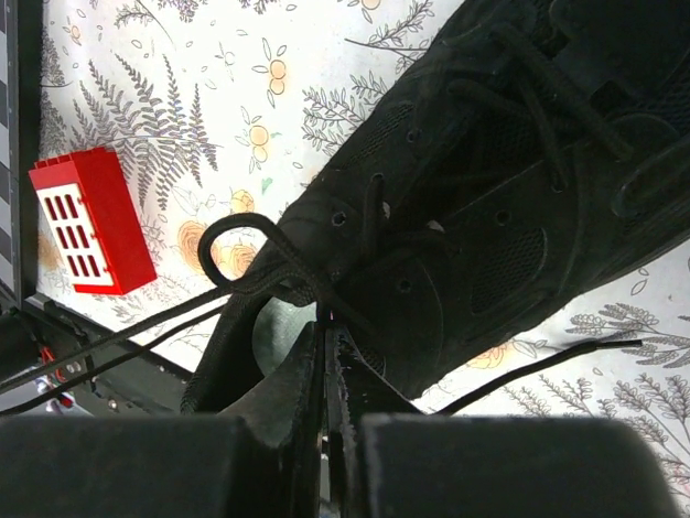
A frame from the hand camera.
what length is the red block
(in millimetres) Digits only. 98
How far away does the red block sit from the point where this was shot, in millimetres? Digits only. 310
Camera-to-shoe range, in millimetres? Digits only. 122
